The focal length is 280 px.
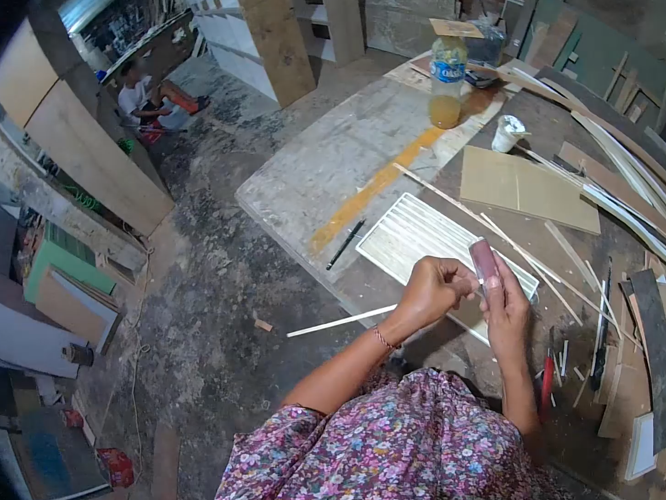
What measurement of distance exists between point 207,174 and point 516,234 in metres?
2.347

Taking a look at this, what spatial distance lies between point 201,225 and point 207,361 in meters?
0.995

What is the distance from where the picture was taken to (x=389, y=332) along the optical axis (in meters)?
0.295

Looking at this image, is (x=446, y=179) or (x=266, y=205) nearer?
(x=446, y=179)

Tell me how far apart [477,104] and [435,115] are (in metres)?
0.217

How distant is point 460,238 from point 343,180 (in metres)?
0.340

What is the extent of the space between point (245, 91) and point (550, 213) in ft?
11.301

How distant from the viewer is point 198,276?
180.5cm

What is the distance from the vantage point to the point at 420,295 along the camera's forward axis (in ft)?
0.963

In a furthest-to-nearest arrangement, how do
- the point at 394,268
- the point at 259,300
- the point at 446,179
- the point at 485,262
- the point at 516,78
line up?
the point at 259,300 > the point at 516,78 > the point at 446,179 > the point at 394,268 > the point at 485,262

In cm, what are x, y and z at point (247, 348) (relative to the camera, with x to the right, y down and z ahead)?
(-50.5, 54.6, 149.9)

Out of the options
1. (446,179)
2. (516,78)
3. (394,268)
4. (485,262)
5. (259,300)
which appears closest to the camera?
(485,262)

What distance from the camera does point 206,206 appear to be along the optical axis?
6.779 feet

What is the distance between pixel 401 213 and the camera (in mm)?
568

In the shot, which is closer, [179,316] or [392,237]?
[392,237]

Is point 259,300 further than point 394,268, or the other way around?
point 259,300

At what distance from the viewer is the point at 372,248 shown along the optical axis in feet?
1.804

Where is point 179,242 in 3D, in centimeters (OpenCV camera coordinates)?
(-122.1, -7.2, 199.7)

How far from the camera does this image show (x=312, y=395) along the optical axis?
31.9cm

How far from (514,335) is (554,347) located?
0.896 ft

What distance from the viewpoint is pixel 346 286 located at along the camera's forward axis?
0.540 meters

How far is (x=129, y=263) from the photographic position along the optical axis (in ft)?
6.695

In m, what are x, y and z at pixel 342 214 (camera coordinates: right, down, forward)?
(0.023, -0.085, 0.677)
